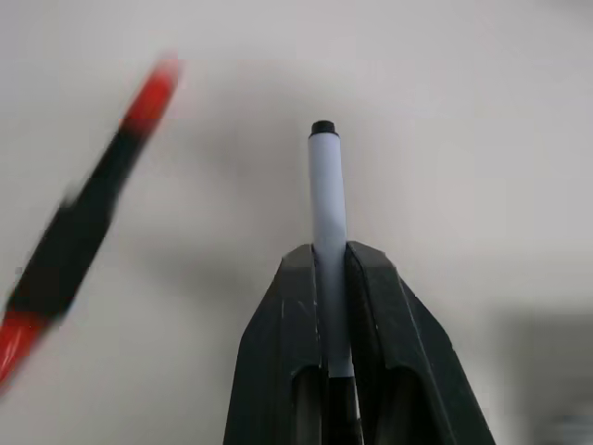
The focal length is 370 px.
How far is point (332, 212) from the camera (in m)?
0.096
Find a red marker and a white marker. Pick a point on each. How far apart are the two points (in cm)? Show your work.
Red marker: pixel (44, 294), depth ≈ 11.2 cm
White marker: pixel (328, 204), depth ≈ 9.7 cm
Offset in the image plane ≈ 9.1 cm
Depth offset = 11.2 - 9.7 = 1.5 cm
Distance = √(offset in the image plane² + depth offset²) = √(9.1² + 1.5²) = 9.2 cm
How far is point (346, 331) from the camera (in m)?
0.082
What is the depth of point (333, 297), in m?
0.086
